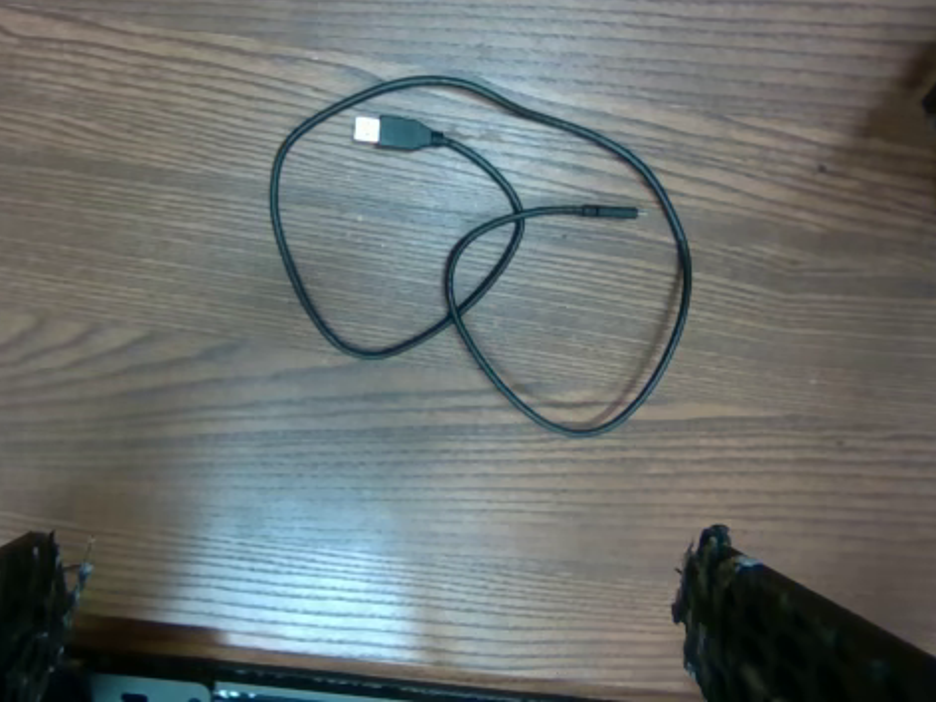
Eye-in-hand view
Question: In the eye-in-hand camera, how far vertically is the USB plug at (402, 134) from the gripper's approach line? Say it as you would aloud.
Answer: Twenty-two millimetres up.

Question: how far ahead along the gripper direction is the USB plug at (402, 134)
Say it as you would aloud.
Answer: Two hundred eighty-seven millimetres.

